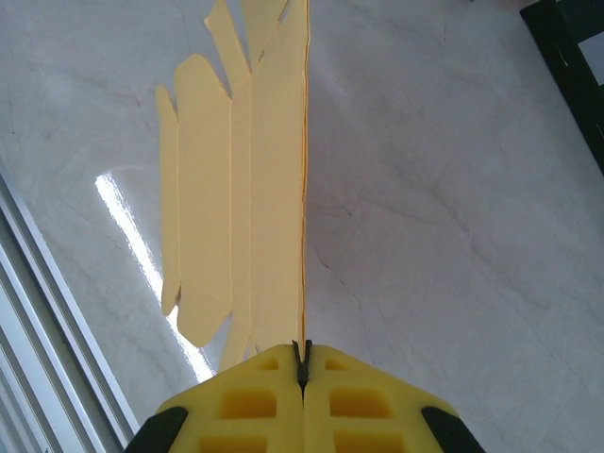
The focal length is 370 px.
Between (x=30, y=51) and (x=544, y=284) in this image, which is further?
(x=30, y=51)

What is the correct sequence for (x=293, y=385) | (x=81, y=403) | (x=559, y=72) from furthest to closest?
(x=81, y=403)
(x=559, y=72)
(x=293, y=385)

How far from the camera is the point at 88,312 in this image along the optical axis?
36.3 cm

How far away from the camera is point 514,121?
1.139 ft

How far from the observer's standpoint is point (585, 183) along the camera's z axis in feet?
1.12

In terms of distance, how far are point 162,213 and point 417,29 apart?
304 millimetres

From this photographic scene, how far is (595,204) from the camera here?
341 millimetres

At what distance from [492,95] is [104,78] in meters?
0.38

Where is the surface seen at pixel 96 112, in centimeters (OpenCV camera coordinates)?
(-20.1, -11.5, 36.9)

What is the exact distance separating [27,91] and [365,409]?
0.45m

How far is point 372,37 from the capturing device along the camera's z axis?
35.7 centimetres

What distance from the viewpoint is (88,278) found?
1.195ft

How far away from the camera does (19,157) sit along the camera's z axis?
0.37 metres

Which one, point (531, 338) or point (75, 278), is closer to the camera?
point (531, 338)

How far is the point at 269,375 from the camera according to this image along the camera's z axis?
0.07 m

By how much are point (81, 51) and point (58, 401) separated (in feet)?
1.15

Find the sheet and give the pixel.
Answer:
(255, 189)

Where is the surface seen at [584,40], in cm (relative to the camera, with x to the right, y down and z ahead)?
(23.9, -15.6, 30.6)
